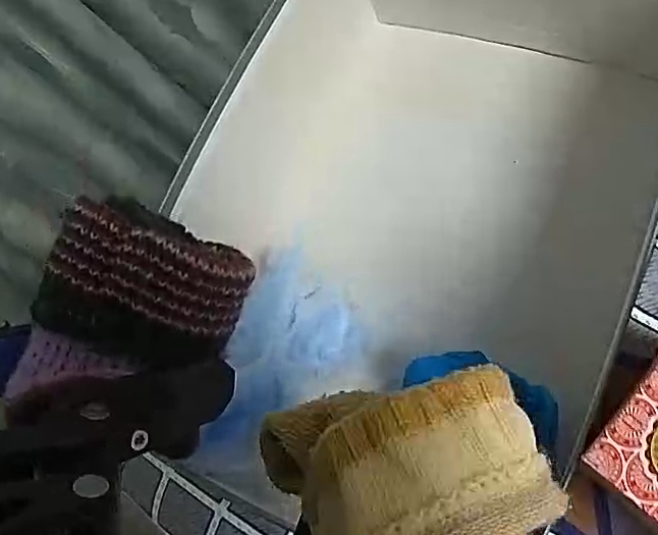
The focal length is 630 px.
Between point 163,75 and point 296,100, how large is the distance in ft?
1.909

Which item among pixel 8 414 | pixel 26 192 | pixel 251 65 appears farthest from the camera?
pixel 26 192

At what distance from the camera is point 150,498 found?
1.133 ft

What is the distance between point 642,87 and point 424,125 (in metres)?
0.128

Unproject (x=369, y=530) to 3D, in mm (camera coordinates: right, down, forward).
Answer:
(5, 35, 78)

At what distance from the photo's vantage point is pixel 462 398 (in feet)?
0.278

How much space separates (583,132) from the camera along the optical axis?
320mm

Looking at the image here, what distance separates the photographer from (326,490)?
0.285 ft

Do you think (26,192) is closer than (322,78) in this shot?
No

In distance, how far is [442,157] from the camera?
1.132 feet

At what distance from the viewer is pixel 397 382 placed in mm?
310

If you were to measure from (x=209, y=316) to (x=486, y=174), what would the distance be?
8.45 inches

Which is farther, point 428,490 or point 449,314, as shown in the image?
point 449,314

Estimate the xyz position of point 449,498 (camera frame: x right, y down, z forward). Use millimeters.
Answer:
(15, 30, 76)

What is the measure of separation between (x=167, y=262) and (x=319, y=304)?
0.547 ft

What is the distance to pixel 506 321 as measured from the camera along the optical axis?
30.3 cm

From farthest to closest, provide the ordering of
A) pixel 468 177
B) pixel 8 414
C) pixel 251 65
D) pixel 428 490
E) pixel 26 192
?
1. pixel 26 192
2. pixel 468 177
3. pixel 251 65
4. pixel 8 414
5. pixel 428 490

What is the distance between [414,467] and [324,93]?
316 millimetres

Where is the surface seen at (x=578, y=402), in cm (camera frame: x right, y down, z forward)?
(11.8, 6.3, 27.7)

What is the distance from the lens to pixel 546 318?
0.296 m

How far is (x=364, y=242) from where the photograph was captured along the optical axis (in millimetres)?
344

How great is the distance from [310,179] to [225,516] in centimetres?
19.7
